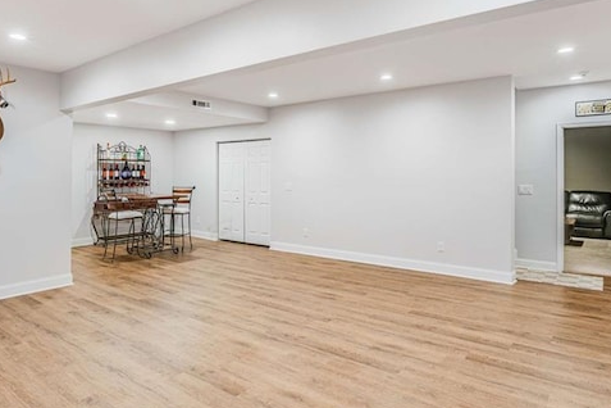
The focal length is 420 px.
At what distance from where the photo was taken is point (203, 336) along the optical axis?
3502 mm

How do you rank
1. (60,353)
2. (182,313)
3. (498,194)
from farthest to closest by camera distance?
(498,194) → (182,313) → (60,353)

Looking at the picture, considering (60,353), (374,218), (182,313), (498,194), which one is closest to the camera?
(60,353)

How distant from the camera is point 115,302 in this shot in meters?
4.44

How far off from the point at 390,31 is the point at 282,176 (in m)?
5.37

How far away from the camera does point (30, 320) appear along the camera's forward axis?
384 cm

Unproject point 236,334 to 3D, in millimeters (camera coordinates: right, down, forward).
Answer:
(-592, 1101, 3565)

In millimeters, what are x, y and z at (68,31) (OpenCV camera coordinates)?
(-2022, -1468, 3408)

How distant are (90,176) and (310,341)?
6644 mm

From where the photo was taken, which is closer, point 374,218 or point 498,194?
point 498,194

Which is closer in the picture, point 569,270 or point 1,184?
point 1,184

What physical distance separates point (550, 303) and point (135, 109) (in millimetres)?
5993

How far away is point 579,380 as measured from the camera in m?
2.83

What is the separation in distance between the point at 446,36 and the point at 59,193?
4.61m

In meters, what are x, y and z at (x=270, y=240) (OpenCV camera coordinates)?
(-0.66, 0.68, 7.80)

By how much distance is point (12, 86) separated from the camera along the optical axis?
4.47 m

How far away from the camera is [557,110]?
5820 mm

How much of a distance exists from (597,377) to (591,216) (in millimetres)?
7706

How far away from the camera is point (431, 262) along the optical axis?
5.91 metres

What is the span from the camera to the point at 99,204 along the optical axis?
25.6ft

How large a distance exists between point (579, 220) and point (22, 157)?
405 inches

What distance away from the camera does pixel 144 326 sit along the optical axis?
373 cm

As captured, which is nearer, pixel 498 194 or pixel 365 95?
pixel 498 194
